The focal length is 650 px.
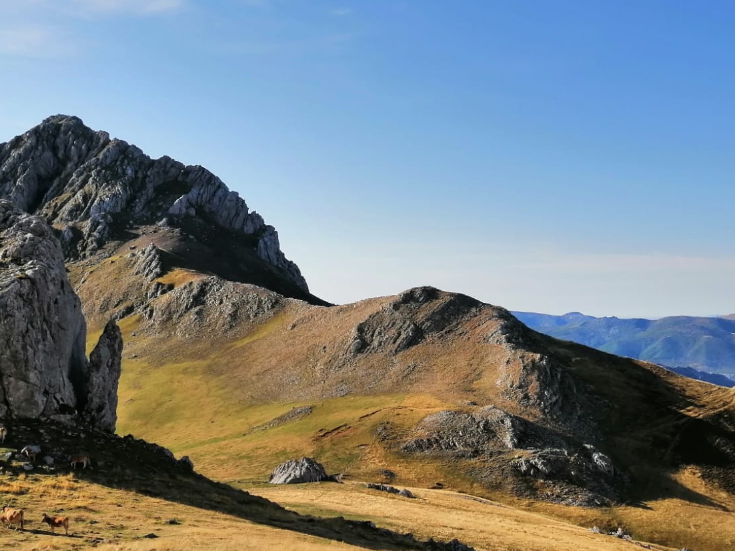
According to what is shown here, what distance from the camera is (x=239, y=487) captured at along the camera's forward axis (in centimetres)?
6583

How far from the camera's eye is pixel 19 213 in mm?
58483

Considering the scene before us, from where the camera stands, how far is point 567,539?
5091 cm

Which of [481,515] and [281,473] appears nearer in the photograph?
[481,515]

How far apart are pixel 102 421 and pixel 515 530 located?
1394 inches

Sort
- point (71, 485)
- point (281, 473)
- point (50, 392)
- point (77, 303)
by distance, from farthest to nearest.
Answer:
point (281, 473), point (77, 303), point (50, 392), point (71, 485)

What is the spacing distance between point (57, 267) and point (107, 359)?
28.7 ft

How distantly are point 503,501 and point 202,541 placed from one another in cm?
5062

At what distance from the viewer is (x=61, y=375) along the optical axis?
5036cm

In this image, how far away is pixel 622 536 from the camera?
6210 cm

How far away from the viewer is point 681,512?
2924 inches

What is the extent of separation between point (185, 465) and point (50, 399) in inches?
418

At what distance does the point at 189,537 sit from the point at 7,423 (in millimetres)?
17709

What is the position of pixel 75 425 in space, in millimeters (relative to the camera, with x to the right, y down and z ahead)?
(-20612, 10720, 47221)

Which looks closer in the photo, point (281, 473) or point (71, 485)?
point (71, 485)

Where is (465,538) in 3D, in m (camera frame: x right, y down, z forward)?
(7.19, 19.14, 45.87)

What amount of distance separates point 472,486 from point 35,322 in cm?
5211

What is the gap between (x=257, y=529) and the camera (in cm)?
3793

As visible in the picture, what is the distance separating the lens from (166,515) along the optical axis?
37.3 m

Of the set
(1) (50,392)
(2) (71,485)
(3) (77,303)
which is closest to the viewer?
(2) (71,485)

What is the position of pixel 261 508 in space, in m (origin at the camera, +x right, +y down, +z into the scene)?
(-7.39, 16.43, 45.50)

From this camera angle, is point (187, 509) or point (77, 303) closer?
point (187, 509)

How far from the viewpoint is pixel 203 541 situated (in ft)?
105
